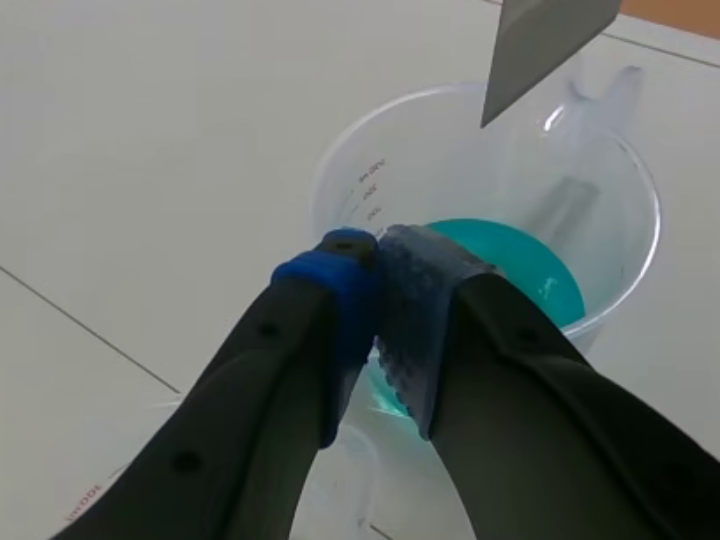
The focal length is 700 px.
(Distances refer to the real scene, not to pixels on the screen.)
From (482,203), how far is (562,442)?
0.645 ft

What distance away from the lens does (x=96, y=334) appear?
0.918ft

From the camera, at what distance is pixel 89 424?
0.259 m

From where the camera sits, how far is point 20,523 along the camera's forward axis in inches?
9.55

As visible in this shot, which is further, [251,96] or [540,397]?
[251,96]

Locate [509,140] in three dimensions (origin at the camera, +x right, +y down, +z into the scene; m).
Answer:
(0.052, -0.045, 0.244)

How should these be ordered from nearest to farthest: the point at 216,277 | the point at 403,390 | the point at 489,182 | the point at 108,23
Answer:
the point at 403,390 < the point at 489,182 < the point at 216,277 < the point at 108,23

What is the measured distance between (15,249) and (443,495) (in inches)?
8.37

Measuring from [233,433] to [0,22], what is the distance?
403mm

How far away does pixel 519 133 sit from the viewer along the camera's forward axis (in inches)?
9.54

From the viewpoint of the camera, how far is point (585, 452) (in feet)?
0.244

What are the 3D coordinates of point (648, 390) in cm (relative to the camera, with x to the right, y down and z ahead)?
(10.0, 4.2, 24.9)

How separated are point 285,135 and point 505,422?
9.94 inches

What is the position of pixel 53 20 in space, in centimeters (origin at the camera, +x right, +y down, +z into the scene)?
(-17.6, -14.4, 38.1)

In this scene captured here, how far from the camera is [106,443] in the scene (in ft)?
0.836

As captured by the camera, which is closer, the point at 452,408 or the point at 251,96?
the point at 452,408

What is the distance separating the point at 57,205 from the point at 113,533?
285 mm

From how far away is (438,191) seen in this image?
0.862 feet

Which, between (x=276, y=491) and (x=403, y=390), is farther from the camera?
(x=403, y=390)

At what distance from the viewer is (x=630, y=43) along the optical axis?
13.36 inches

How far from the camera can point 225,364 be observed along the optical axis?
86 mm

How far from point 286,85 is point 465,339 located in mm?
263

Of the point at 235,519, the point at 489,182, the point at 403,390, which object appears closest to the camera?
the point at 235,519
